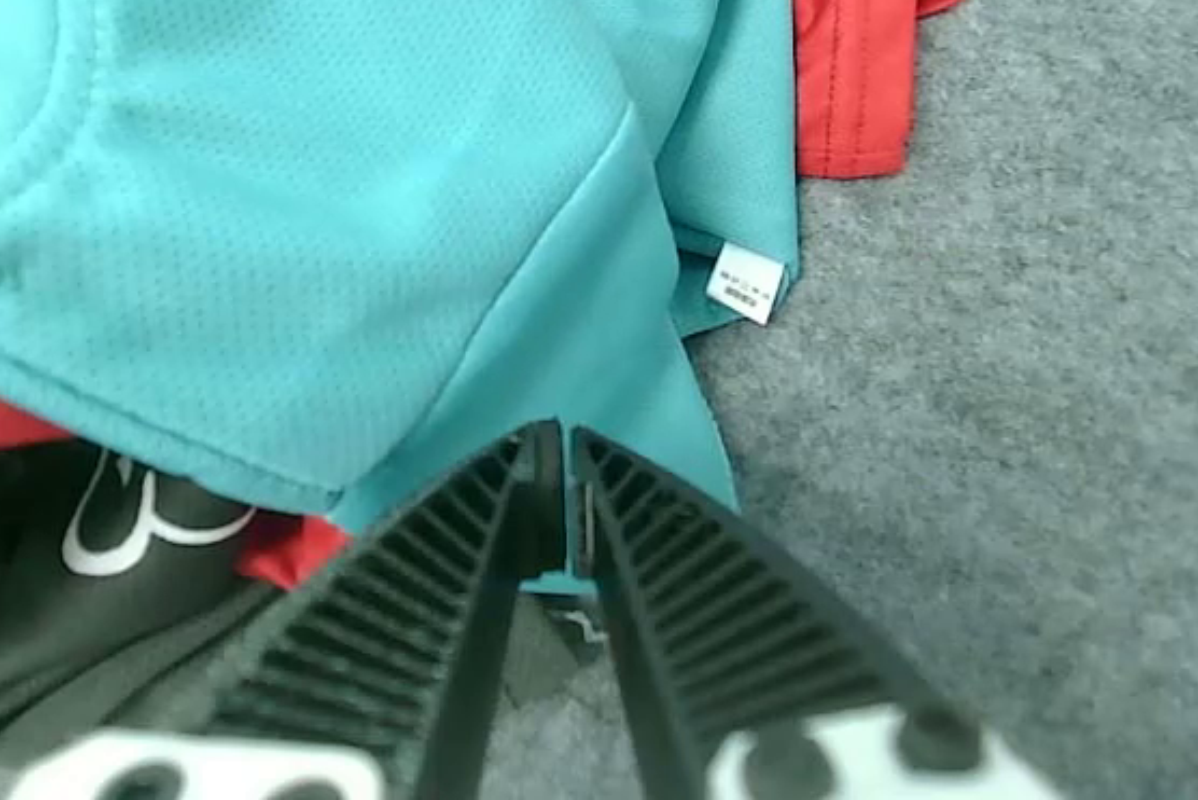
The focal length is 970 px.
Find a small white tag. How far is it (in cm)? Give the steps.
Pixel: (746, 283)
Opposite edges: (714, 268), (777, 297)
Size in pixels = √((777 − 714)² + (297 − 268)²) = 69 px
True size ≈ 1.4 cm
Depth = focal length × true size / size in pixels = 970 × 1.4 / 69 = 19.7 cm
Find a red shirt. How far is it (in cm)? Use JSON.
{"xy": [860, 24], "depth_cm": 21.0}
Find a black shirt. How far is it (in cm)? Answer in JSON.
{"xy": [61, 563], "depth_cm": 14.0}
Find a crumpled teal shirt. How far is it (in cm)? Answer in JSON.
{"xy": [319, 91], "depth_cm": 12.0}
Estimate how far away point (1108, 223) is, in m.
0.222
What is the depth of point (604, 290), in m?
0.143
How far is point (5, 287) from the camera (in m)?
0.093
